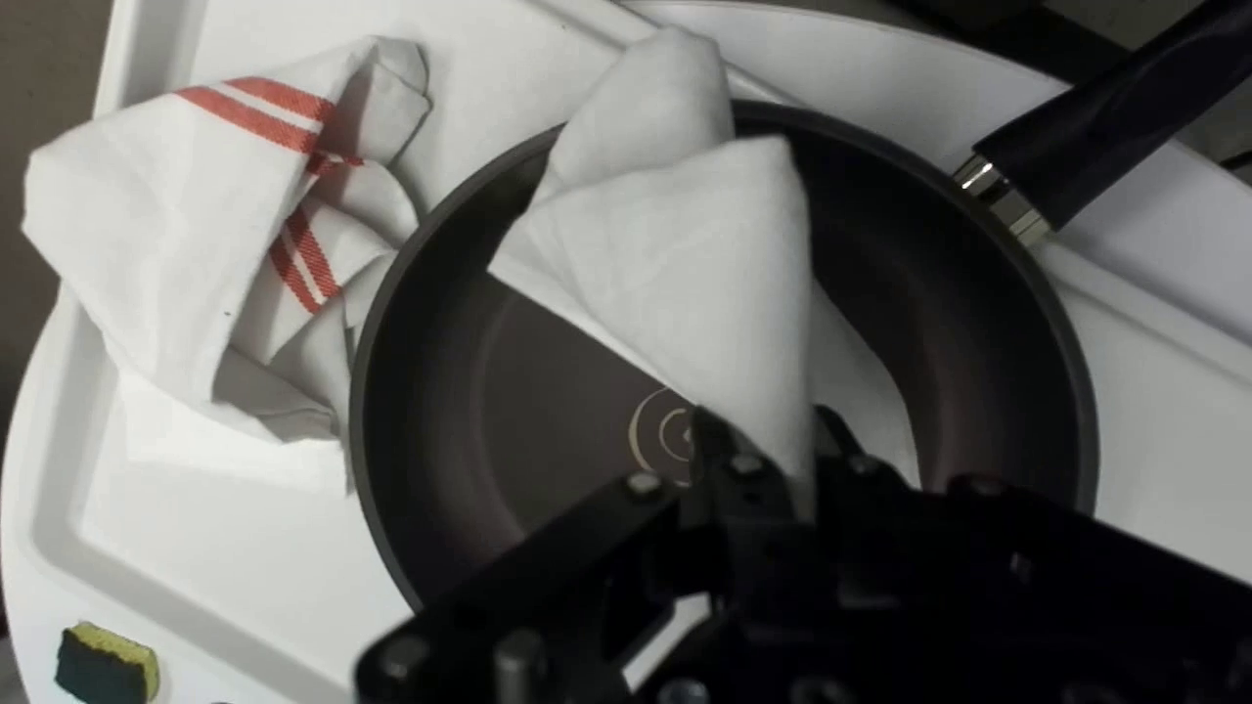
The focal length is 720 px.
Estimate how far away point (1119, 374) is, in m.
0.314
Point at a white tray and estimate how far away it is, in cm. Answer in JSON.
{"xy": [226, 548], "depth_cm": 43.9}
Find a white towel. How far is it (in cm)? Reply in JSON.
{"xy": [724, 265], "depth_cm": 15.6}
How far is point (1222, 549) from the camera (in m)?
0.330
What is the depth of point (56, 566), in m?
0.445
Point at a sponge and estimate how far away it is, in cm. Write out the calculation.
Position in the image: (102, 669)
Edges: (56, 662), (158, 662)
Apparent span = 158 - 56 = 102 px
Real span ~ 7.2 cm
Distance from the camera = focal length * real span / apparent span = 720 * 7.2 / 102 = 50.8 cm
